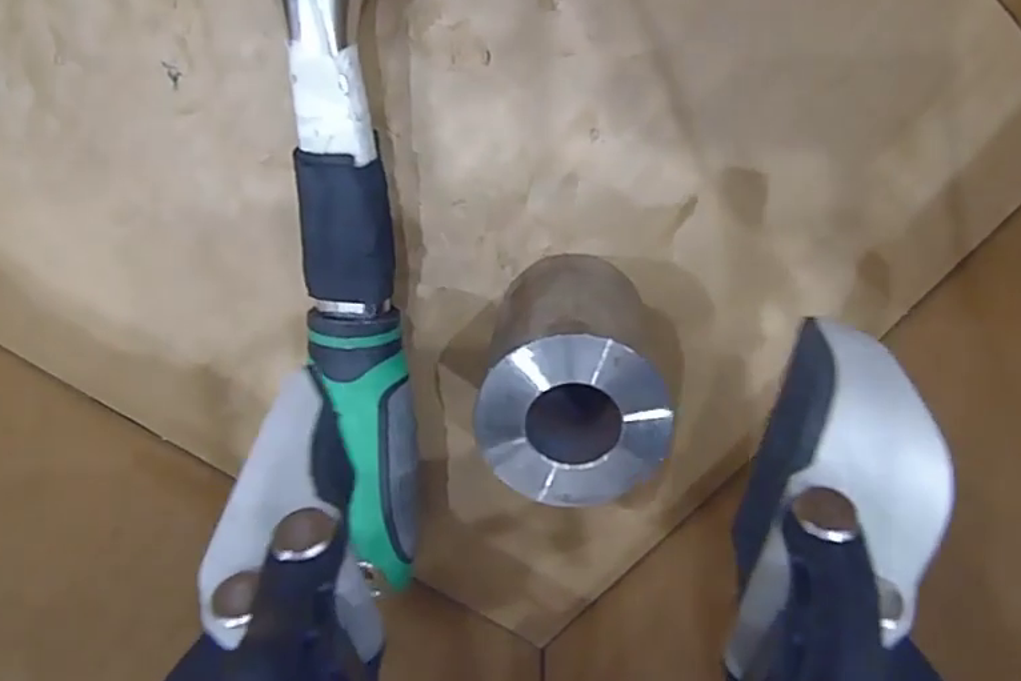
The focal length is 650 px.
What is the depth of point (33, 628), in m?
0.131
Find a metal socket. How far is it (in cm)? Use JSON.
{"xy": [573, 405], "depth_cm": 13.1}
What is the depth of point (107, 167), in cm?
14.9
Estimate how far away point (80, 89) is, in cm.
14.1
